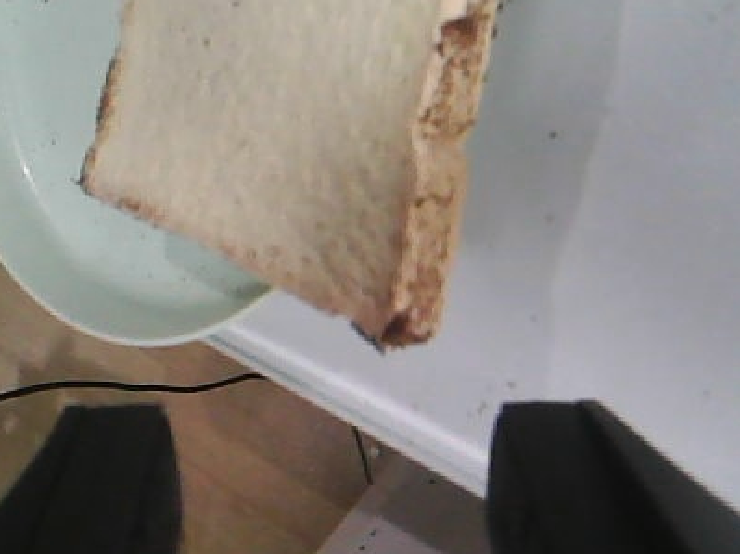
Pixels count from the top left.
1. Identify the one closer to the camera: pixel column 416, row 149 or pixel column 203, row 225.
pixel column 416, row 149
